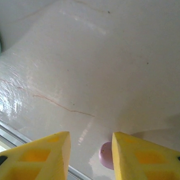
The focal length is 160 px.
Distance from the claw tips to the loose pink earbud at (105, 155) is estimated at 1.4 centimetres.
